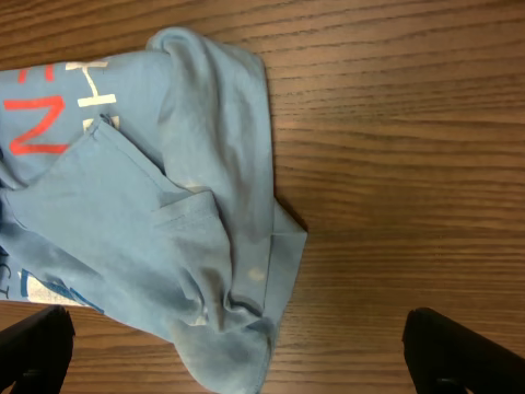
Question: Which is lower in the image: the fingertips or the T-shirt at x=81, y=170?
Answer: the fingertips

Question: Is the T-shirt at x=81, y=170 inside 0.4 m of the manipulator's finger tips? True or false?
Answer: true

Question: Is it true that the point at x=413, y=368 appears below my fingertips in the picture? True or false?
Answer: true

